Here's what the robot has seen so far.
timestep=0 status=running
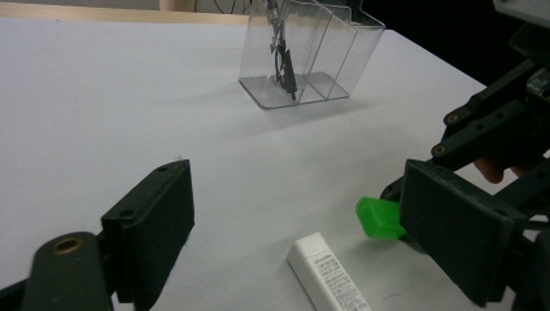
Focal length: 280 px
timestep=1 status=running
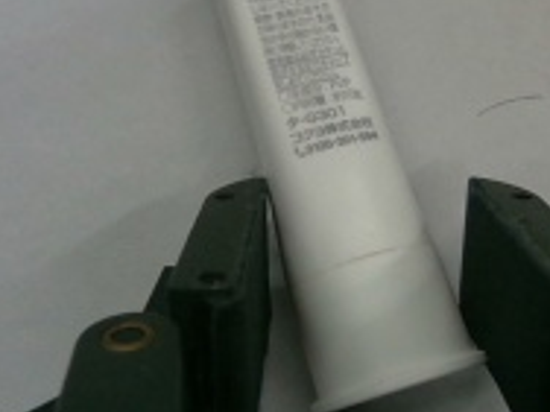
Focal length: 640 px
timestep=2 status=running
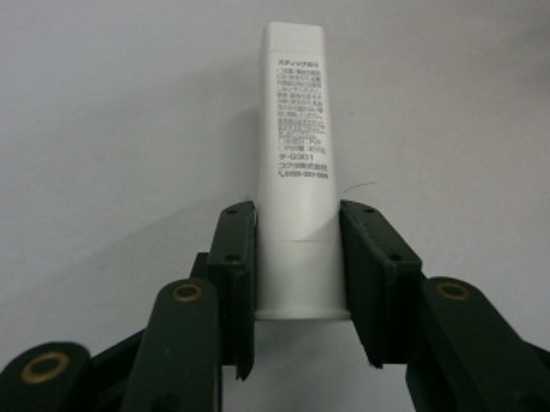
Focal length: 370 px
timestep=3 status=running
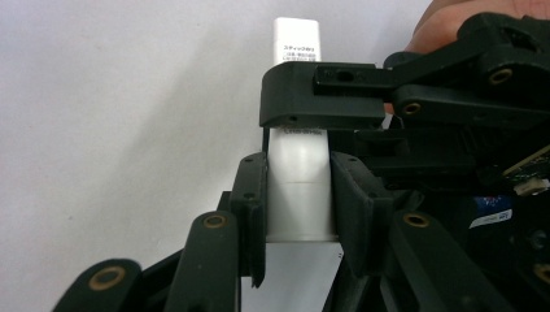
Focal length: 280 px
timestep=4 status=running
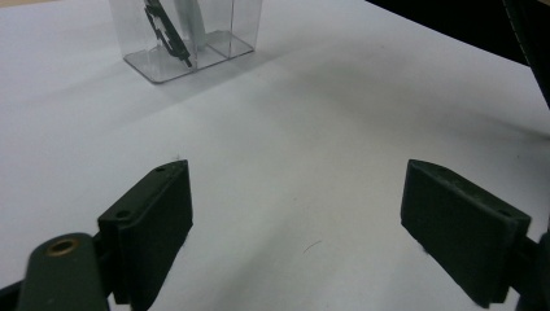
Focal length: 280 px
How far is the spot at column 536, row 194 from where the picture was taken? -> Looking through the camera, the spot at column 536, row 194 is about 23.1 cm away.
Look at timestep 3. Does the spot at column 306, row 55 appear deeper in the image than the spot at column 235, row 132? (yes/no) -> No
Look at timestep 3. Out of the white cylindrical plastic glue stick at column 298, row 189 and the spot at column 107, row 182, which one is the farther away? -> Between the spot at column 107, row 182 and the white cylindrical plastic glue stick at column 298, row 189, the one that lies farther from the camera is the spot at column 107, row 182.
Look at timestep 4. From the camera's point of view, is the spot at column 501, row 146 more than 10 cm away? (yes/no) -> Yes
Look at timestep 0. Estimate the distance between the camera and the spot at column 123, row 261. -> The range from the camera to the spot at column 123, row 261 is 6.6 cm.
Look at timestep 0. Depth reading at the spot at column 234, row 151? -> The spot at column 234, row 151 has a depth from the camera of 22.5 cm.
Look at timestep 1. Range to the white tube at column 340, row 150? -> Measured from the camera, the white tube at column 340, row 150 is 9.6 cm away.
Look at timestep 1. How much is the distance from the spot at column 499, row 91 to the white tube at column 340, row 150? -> From the spot at column 499, row 91 to the white tube at column 340, row 150 it is 4.8 cm.
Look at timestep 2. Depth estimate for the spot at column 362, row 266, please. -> The spot at column 362, row 266 lies at roughly 7.8 cm from the camera.
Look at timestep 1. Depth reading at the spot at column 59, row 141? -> The image puts the spot at column 59, row 141 at a depth of 11.9 cm.
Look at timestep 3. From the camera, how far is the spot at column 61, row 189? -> Relative to the camera, the spot at column 61, row 189 sits at a depth of 13.5 cm.
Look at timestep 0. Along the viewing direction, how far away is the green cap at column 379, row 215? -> The camera's distance to the green cap at column 379, row 215 comes out to 15.6 cm.
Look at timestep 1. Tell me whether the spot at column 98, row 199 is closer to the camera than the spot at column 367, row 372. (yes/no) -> No
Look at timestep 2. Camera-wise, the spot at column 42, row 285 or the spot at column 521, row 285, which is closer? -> Between the spot at column 42, row 285 and the spot at column 521, row 285, the one closer to the camera is the spot at column 42, row 285.
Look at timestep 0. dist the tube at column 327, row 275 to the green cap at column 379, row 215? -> From the tube at column 327, row 275 to the green cap at column 379, row 215 it is 4.3 cm.
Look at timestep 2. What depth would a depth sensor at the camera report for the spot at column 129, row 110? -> From where the picture was taken, the spot at column 129, row 110 is about 13.2 cm away.
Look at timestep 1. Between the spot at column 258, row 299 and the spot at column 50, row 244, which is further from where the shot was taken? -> Between the spot at column 50, row 244 and the spot at column 258, row 299, the object deeper in the scene is the spot at column 50, row 244.
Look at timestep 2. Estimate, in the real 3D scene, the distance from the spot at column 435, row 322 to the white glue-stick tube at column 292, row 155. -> The direct distance between the spot at column 435, row 322 and the white glue-stick tube at column 292, row 155 works out to 4.6 cm.
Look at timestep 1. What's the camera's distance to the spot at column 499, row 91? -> The spot at column 499, row 91 has a depth from the camera of 12.5 cm.
